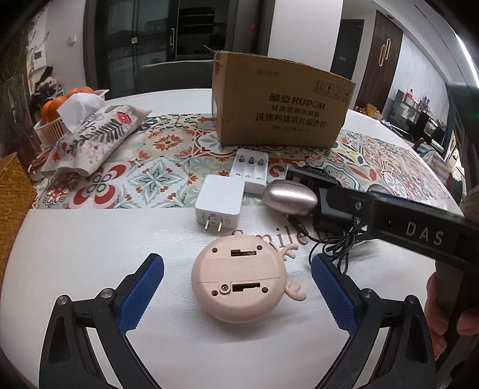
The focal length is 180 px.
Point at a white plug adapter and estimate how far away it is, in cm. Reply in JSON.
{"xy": [220, 197], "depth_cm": 18.1}
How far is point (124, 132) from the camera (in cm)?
26.2
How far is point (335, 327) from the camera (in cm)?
12.0
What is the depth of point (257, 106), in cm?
24.0
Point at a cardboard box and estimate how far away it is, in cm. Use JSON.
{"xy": [266, 100], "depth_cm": 23.4}
